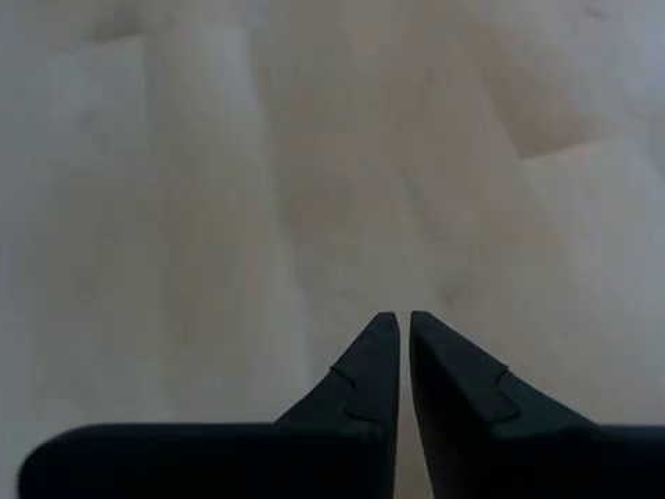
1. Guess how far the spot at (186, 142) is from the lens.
About 17.2 centimetres from the camera.
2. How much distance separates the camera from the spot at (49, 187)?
Close to 17.0 centimetres.
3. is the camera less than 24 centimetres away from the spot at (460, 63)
yes
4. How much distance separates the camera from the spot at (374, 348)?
Looks like 8.0 centimetres.
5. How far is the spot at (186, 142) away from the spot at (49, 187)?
Close to 5.2 centimetres.
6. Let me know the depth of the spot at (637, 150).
That's 15.0 centimetres.
